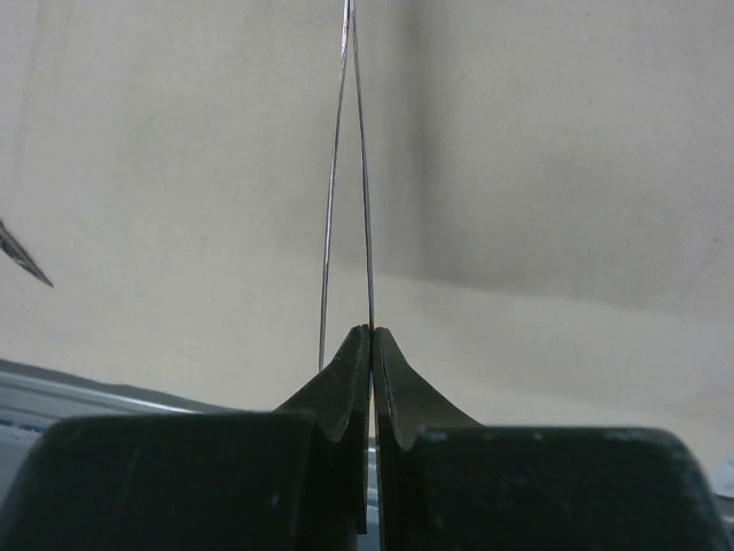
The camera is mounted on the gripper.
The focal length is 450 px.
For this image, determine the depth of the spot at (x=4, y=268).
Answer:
0.211 meters.
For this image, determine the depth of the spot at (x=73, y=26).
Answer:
0.132 meters.
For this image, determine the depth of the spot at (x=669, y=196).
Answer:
0.130 meters.
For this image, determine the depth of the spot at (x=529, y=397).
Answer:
0.197 meters.
